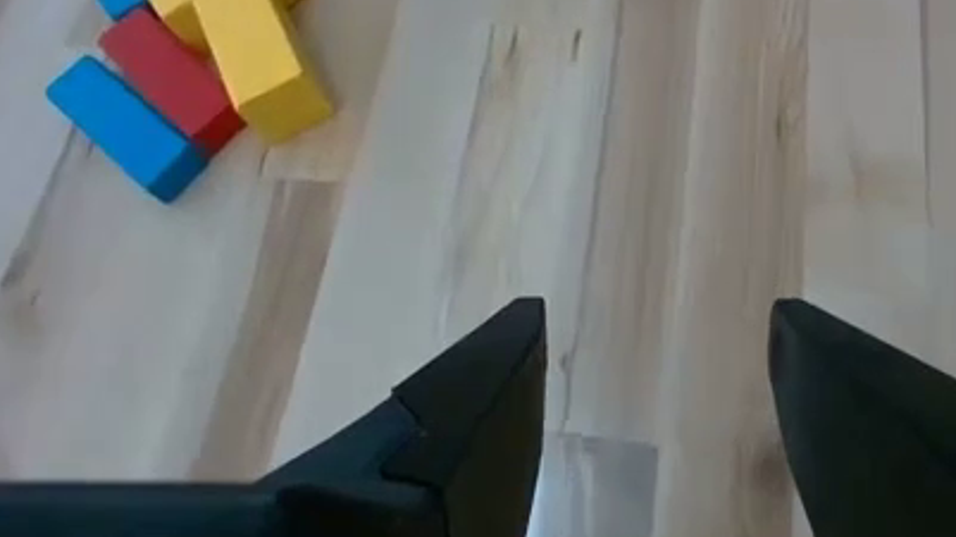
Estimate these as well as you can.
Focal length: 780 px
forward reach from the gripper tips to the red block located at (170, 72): 8.8 inches.
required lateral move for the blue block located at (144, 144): Left.
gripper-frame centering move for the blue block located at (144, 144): 7.4 inches to the left / 1.0 inches down.
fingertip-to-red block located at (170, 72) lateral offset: 7.3 inches to the left.
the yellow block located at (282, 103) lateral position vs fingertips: 5.2 inches to the left.
